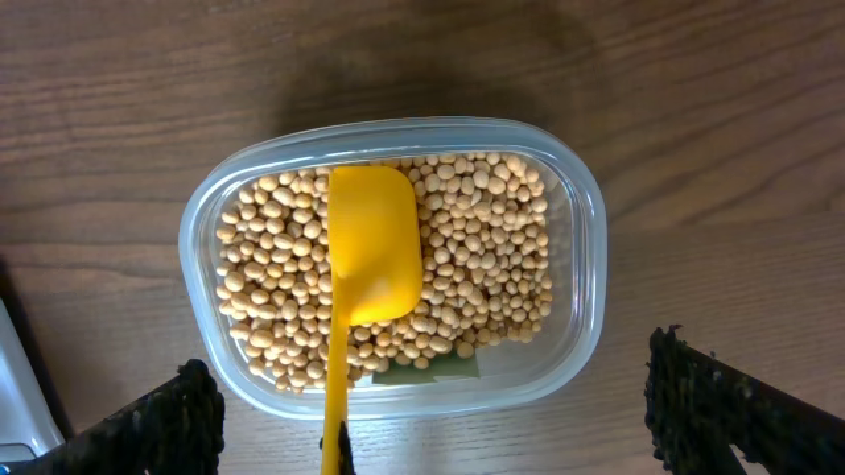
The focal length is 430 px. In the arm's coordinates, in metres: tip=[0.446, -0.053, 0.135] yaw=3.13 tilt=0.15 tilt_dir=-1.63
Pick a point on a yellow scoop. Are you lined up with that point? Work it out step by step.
Yellow scoop: pixel (372, 244)
Going straight down, the gripper lands at: (418, 278)
Offset right in the picture: about -0.016 m
Offset up in the picture: about 0.015 m
Picture right, in the arm's axes = (cos(yaw), sin(yaw)) = (cos(3.13), sin(3.13)) = (-1.000, 0.012)
Picture up, in the arm's axes = (-sin(yaw), cos(yaw)) = (-0.012, -1.000)
Move = offset right * picture right + offset up * picture up = -0.016 * (-1.000, 0.012) + 0.015 * (-0.012, -1.000) = (0.016, -0.015) m
New position = tip + move = (0.446, -0.053) + (0.016, -0.015) = (0.462, -0.068) m
Length of the move = sqrt(0.016^2 + (-0.015)^2) = 0.022 m
Lined up (within 0.02 m)? 0.022 >= 0.02, so no
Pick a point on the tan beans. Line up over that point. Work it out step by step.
Tan beans: pixel (475, 251)
Going straight down, the gripper lands at: (418, 278)
Offset right in the picture: about 0.025 m
Offset up in the picture: about 0.003 m
Picture right, in the arm's axes = (cos(yaw), sin(yaw)) = (cos(3.13), sin(3.13)) = (-1.000, 0.012)
Picture up, in the arm's axes = (-sin(yaw), cos(yaw)) = (-0.012, -1.000)
Move = offset right * picture right + offset up * picture up = 0.025 * (-1.000, 0.012) + 0.003 * (-0.012, -1.000) = (-0.025, -0.003) m
New position = tip + move = (0.446, -0.053) + (-0.025, -0.003) = (0.421, -0.056) m
Length of the move = sqrt((-0.025)^2 + (-0.003)^2) = 0.025 m
Lined up before the move (within 0.02 m)? 0.025 >= 0.02, so no
